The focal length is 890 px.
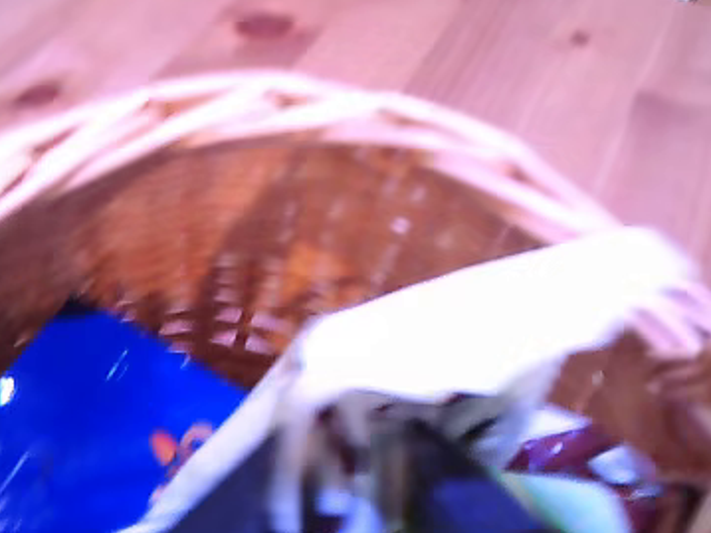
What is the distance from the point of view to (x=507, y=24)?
43.9 cm

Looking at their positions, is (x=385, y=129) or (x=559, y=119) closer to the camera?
(x=385, y=129)

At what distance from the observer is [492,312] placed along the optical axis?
12.1 cm

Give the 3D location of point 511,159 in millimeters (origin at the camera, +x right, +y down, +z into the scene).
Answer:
(33, -23, 192)

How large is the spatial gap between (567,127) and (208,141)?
0.246 m

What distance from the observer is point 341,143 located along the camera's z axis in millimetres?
190

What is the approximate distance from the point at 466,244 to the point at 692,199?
0.215 m

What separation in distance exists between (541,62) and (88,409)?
0.290 meters

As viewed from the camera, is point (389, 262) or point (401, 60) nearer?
point (389, 262)

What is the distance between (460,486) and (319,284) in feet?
0.401

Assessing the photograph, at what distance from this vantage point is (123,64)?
37.6cm

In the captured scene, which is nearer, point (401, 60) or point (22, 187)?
point (22, 187)

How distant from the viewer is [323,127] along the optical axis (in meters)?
0.189

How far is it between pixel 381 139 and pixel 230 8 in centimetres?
24.9

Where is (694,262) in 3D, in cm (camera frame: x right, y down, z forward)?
(13.2, -0.2, 35.6)

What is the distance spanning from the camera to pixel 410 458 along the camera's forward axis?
12.0cm

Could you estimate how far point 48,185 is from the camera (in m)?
0.176

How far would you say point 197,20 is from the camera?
40.3 cm

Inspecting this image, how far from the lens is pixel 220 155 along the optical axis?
0.621ft

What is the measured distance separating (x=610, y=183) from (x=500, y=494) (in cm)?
29.2

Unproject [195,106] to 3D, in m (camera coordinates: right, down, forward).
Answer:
(-0.035, -0.035, 0.191)
